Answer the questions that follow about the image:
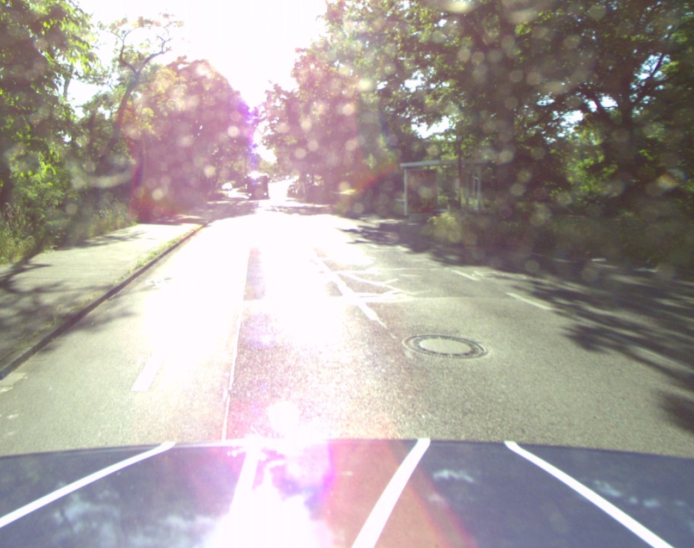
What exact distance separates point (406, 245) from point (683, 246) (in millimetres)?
5876

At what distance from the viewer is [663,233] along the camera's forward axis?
11.9m

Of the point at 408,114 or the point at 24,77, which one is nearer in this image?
the point at 24,77

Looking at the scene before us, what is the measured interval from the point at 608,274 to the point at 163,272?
8.32 metres

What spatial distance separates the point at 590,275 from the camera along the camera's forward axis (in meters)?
10.1

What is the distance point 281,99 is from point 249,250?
36.2m

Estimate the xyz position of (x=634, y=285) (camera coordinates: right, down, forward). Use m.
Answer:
(4.45, 0.09, 9.09)

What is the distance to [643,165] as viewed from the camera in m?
23.6

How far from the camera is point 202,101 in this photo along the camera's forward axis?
1527 inches

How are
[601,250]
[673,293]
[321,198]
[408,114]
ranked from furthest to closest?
[321,198] → [408,114] → [601,250] → [673,293]

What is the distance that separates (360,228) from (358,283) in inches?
433

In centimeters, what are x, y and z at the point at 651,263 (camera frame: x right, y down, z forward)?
(532, -31, 1024)

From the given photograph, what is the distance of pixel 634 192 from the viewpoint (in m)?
23.4

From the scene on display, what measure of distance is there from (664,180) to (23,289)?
23368 mm

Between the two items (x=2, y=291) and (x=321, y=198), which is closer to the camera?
(x=2, y=291)

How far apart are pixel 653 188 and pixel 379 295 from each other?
20.2m

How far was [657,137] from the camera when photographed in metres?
23.4

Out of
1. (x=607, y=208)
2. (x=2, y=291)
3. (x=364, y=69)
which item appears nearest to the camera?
(x=2, y=291)

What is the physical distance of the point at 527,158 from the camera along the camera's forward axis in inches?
1267

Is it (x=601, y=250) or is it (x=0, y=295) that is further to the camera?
(x=601, y=250)

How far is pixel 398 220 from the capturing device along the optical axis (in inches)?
887

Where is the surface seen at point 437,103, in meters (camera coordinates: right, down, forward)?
(5.10, -10.17, 29.59)

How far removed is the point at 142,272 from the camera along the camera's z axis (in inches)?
363
